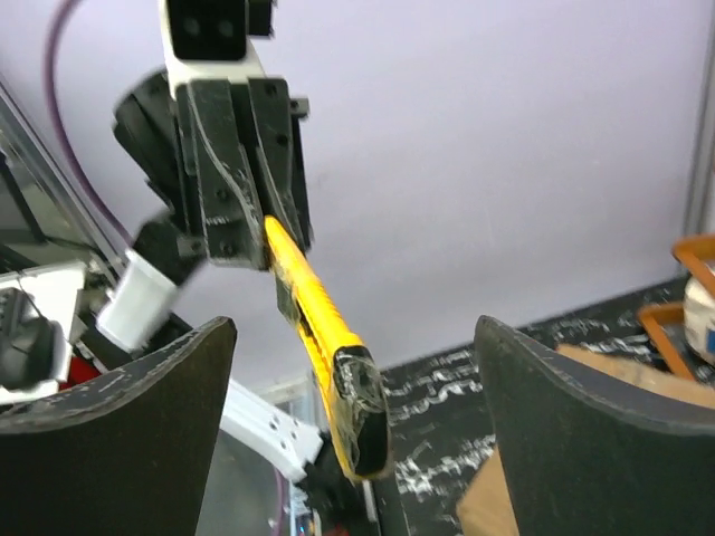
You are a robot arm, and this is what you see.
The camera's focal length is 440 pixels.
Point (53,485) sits 6.1 centimeters from the camera.
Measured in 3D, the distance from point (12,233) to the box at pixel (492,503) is 63.3 centimeters.
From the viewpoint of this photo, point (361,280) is 81.5 centimeters away.
